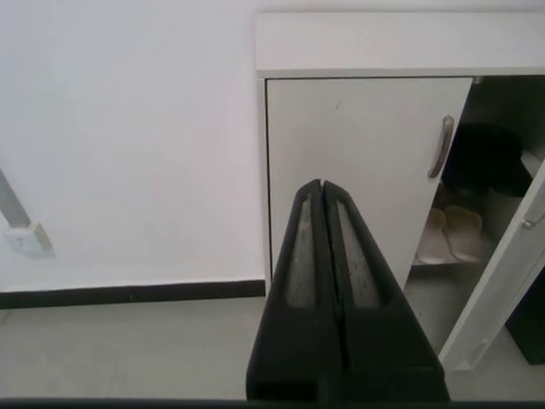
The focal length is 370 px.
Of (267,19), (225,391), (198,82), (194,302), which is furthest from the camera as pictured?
(194,302)

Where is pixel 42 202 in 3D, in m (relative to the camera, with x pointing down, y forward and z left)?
(-0.003, 0.799, 0.482)

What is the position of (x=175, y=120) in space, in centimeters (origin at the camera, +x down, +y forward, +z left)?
(-15.4, 69.5, 17.8)

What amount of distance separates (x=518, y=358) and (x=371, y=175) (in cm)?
76.1

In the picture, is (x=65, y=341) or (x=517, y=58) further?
(x=65, y=341)

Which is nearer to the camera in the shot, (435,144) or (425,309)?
(435,144)

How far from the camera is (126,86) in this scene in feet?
2.14

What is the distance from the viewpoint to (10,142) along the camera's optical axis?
710mm

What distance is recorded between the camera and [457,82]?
0.40m

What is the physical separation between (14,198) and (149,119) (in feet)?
1.15

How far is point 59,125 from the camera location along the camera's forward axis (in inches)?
27.26

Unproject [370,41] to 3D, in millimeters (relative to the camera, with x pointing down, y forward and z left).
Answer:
(-203, 457, -123)

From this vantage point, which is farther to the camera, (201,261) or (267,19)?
(201,261)

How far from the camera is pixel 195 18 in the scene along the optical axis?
591 mm

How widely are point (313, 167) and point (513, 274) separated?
1.244ft

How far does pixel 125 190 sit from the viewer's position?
78.8cm

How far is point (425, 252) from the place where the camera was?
0.69 m

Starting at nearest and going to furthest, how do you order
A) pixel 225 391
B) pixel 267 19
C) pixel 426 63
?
pixel 426 63
pixel 267 19
pixel 225 391

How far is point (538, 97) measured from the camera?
0.59 metres

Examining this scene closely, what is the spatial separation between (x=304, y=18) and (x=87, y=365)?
0.89 metres

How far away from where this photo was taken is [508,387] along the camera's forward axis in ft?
2.72

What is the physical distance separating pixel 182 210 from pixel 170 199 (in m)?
0.04

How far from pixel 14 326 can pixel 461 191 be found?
1.09m
